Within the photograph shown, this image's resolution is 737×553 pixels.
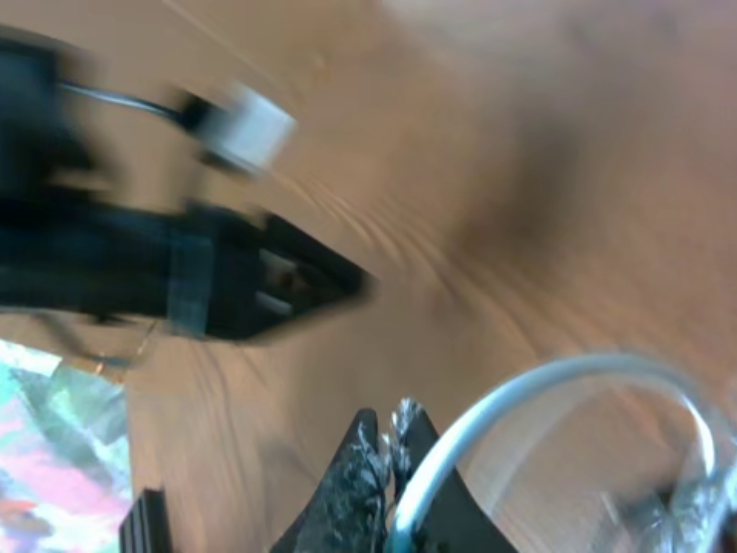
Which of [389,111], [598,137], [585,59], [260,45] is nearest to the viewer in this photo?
[598,137]

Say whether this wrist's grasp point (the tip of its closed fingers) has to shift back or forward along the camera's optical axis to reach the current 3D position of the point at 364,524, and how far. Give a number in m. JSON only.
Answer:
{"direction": "back", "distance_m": 0.037}

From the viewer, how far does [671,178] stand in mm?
292

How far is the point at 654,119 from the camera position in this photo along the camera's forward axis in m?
0.32

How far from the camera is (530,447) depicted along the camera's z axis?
28.7cm

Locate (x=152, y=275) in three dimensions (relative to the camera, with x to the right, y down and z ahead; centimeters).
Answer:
(-10.1, 0.0, 23.4)

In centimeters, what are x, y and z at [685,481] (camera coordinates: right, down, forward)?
(14.6, 9.4, 22.4)

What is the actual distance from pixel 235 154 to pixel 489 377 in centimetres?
20.9

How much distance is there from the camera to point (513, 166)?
1.304 feet

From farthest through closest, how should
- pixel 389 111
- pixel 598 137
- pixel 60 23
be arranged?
pixel 60 23, pixel 389 111, pixel 598 137

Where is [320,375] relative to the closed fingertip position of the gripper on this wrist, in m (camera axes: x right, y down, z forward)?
(-0.047, 0.058, 0.374)

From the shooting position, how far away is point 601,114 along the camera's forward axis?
0.35 m

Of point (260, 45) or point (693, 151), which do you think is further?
point (260, 45)

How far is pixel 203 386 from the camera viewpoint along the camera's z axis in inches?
25.44

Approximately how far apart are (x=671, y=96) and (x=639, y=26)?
0.272 feet

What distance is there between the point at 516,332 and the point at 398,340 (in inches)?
4.37

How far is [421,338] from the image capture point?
0.39 meters

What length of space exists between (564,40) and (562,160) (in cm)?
13.0

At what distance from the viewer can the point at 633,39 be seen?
36.3 centimetres

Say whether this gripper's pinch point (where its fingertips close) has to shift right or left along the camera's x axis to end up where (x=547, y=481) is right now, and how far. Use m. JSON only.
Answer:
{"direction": "right", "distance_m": 0.097}

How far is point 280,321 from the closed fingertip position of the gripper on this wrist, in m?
0.16

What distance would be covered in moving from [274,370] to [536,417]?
0.31 meters

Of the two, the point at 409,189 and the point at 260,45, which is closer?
the point at 409,189

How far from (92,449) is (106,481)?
0.243 ft

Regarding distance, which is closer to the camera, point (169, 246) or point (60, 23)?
point (169, 246)

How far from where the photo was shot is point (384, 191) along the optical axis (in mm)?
527

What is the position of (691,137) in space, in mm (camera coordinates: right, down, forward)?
(195, -84, 295)
